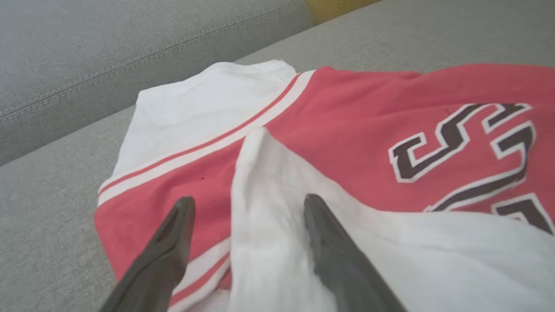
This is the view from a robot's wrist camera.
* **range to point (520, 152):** 12.0 cm
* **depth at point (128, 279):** 6.2 cm
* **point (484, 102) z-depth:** 15.0 cm
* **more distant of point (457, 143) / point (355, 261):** Point (457, 143)
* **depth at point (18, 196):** 15.0 cm
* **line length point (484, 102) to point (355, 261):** 12.6 cm
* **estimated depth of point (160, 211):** 13.1 cm
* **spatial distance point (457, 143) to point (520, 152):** 2.2 cm
